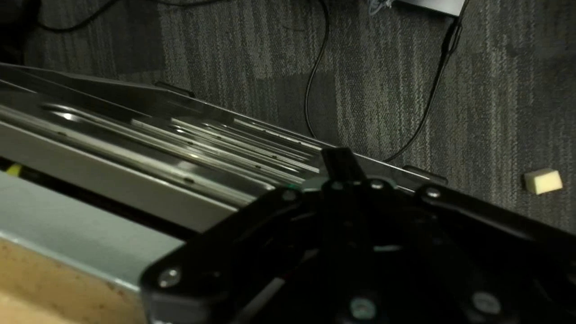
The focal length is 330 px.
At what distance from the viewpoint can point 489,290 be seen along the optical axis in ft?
0.225

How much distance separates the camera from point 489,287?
70 mm
